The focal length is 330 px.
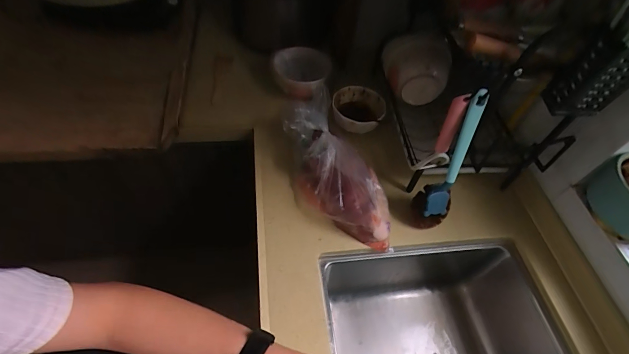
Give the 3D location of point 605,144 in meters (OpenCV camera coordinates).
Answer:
(0.518, -0.058, 0.583)

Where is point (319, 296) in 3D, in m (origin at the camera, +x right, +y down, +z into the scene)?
(0.009, 0.206, 0.566)

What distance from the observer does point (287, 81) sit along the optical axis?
0.828m

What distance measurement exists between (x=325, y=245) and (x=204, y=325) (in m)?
0.331

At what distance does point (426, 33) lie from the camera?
756 mm

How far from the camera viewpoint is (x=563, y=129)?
0.611 m

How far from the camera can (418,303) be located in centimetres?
79.6

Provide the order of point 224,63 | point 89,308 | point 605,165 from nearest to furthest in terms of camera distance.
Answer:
point 89,308, point 605,165, point 224,63

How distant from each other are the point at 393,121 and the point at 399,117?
24 millimetres

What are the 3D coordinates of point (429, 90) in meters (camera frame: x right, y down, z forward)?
(0.279, -0.210, 0.798)

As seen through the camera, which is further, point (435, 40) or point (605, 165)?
point (435, 40)

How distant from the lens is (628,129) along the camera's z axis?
0.547m

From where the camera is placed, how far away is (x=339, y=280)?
78.7cm

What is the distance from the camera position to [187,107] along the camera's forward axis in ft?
2.551

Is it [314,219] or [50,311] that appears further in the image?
[314,219]

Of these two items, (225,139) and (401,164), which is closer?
(401,164)

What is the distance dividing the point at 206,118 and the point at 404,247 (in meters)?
0.538

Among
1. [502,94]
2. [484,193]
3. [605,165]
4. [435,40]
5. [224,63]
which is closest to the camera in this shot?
[502,94]

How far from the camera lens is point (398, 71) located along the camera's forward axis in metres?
0.793

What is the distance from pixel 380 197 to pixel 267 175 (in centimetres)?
24.9

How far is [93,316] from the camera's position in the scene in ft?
0.982

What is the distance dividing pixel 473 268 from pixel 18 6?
1319 millimetres
